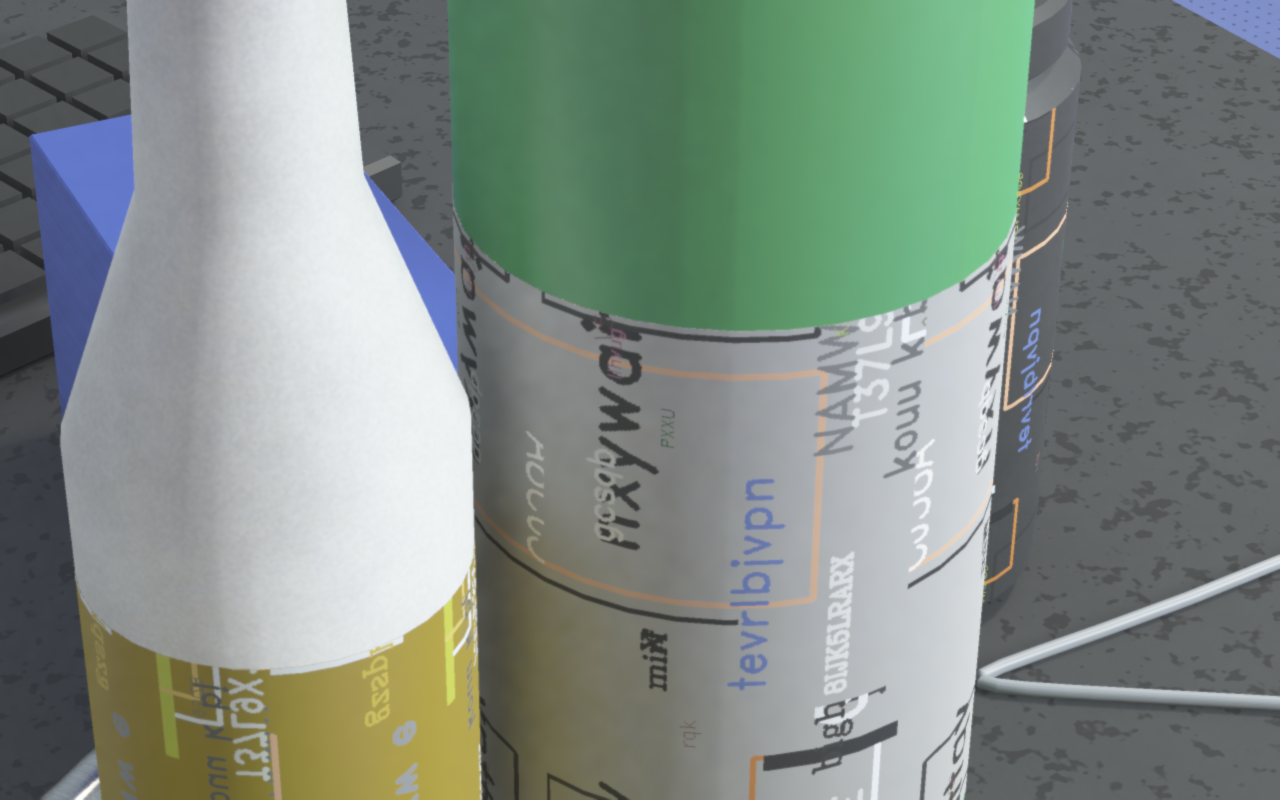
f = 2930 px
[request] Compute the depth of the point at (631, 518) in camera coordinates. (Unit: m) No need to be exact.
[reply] 0.44 metres
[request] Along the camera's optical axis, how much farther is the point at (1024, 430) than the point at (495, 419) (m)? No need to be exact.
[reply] 0.15 metres
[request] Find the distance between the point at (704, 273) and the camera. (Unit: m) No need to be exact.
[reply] 0.42 metres
